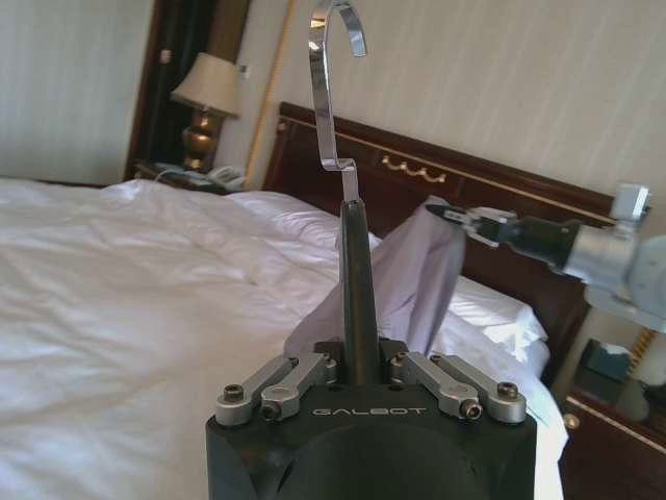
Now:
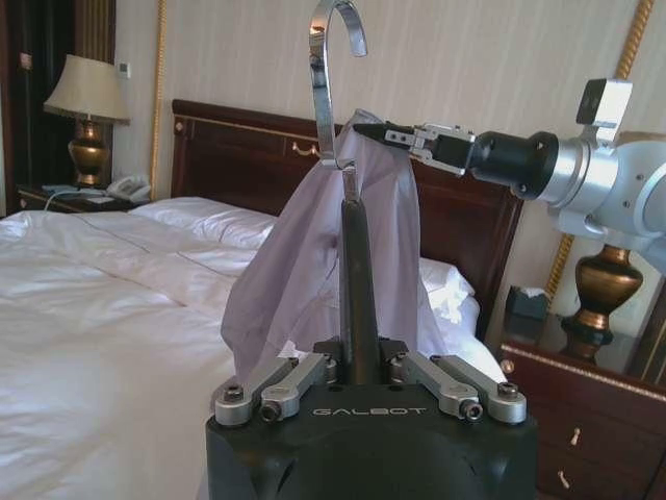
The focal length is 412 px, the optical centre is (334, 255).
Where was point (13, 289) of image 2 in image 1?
[117, 240]
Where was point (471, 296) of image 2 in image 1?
[542, 341]
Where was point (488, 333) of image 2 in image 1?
[556, 382]
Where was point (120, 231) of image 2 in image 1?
[212, 210]
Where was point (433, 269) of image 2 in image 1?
[504, 304]
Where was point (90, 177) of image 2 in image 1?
[195, 161]
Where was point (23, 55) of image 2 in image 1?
[164, 51]
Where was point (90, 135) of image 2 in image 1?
[203, 125]
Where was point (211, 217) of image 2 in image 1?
[294, 213]
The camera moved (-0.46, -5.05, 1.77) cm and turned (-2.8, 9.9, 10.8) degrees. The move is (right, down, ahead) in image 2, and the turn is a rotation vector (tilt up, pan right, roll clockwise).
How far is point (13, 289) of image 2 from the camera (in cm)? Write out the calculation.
Same point in image 1: (117, 240)
Lens distortion: small
Corrected for the turn = (117, 240) rotated by (2.8, -9.9, -10.8) degrees = (15, 270)
Parallax in y = 270 - 289 = -19 px
Pixels from centre = 270 - 255 = 15 px
Depth = (focal length * move down - pixels from centre * move ahead) / parallax = (412 * (-5.05) - 15 * 1.77) / (-19) = (-2080.6 - 26.55) / (-19) = -2107.15 / (-19) = 110.9 cm
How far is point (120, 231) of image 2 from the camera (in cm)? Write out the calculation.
Same point in image 1: (212, 210)
Lens distortion: small
Corrected for the turn = (212, 210) rotated by (2.8, -9.9, -10.8) degrees = (120, 218)
Parallax in y = 218 - 231 = -13 px
Pixels from centre = 218 - 255 = -37 px
Depth = (focal length * move down - pixels from centre * move ahead) / parallax = (412 * (-5.05) - (-37) * 1.77) / (-13) = (-2080.6 - (-65.49)) / (-13) = -2015.11 / (-13) = 155.0 cm
